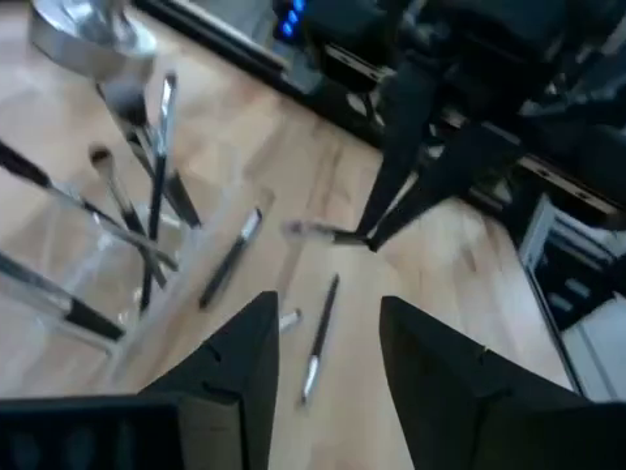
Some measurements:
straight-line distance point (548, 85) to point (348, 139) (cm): 47
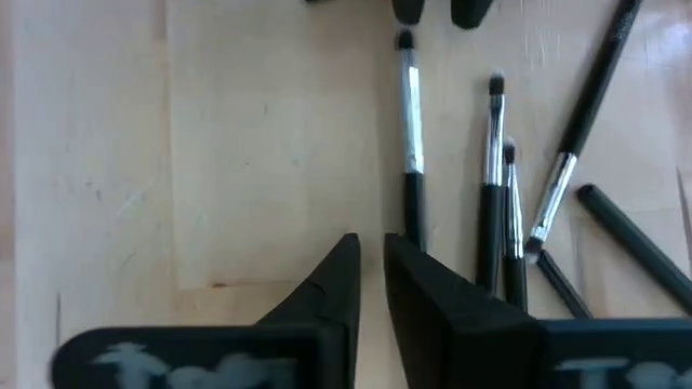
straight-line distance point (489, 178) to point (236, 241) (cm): 8
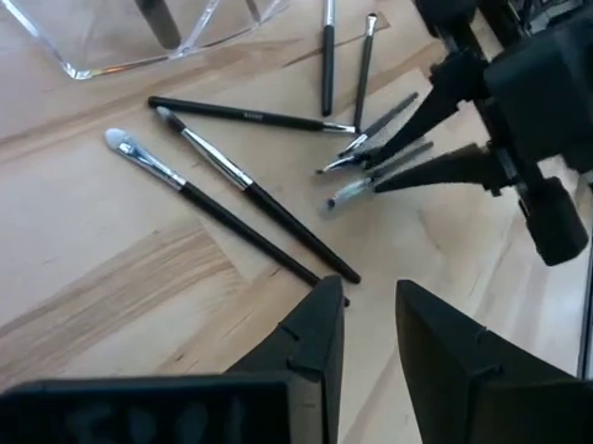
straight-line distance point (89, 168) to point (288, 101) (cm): 12
